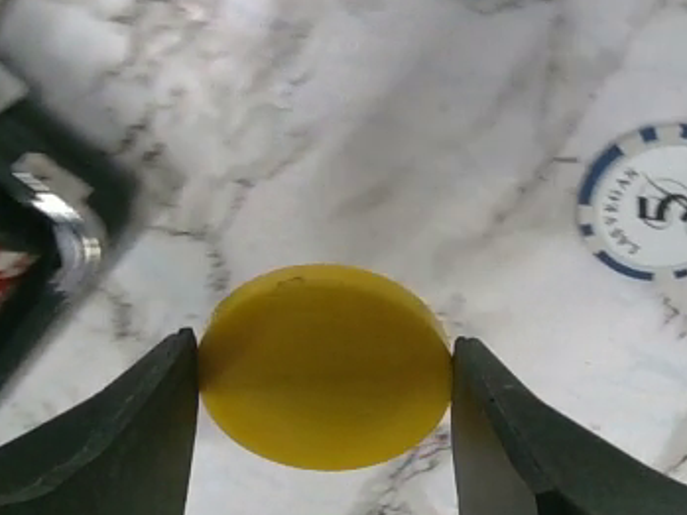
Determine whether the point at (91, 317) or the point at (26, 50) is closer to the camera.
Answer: The point at (26, 50).
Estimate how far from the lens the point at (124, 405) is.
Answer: 10.5 centimetres.
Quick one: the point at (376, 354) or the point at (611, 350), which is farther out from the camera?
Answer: The point at (611, 350).
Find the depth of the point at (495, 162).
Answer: 18.4 centimetres.
